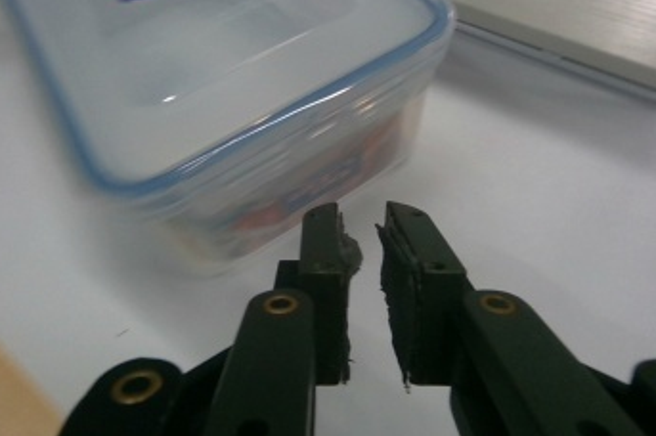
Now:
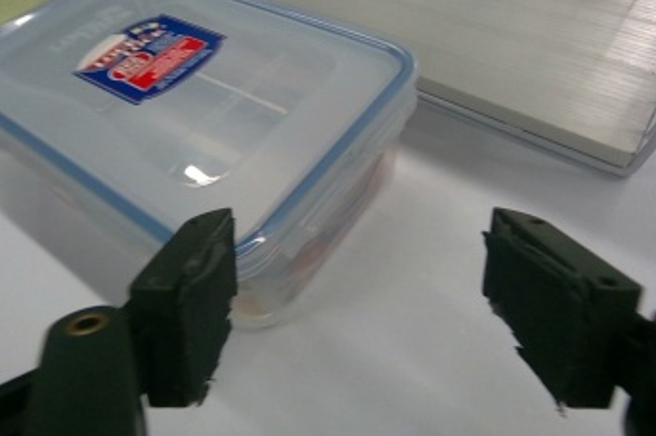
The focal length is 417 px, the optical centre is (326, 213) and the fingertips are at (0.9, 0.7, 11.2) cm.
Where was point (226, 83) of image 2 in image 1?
out of view
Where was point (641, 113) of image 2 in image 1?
out of view
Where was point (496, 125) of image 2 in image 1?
[533, 53]
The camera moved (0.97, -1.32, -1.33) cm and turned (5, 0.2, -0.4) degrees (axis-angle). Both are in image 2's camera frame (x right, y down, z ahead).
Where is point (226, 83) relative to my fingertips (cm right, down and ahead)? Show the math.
Match in image 1: out of view, so can't triangulate
Depth by eye ≈ 16.1 cm
Right of the camera = (x - centre x) · depth / focal length = (226 - 326) · 16.1 / 417 = -3.9 cm
Down from the camera = (y - centre y) · depth / focal length = (83 - 213) · 16.1 / 417 = -5.0 cm
Offset = (right, down, depth) - fingertips = (-3.9, -5.0, 16.1) - (0.9, 0.7, 11.2) = (-4.8, -5.7, 4.9) cm
Would the fingertips close on that exact spot? no
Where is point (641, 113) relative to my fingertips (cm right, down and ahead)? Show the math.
Match in image 1: out of view, so can't triangulate
Depth by eye ≈ 21.2 cm
Right of the camera ≈ 16.2 cm
Down from the camera ≈ -5.1 cm
Offset = (right, down, depth) - fingertips = (16.2, -5.1, 21.2) - (0.9, 0.7, 11.2) = (15.3, -5.8, 10.0) cm
Would the fingertips close on that exact spot? no
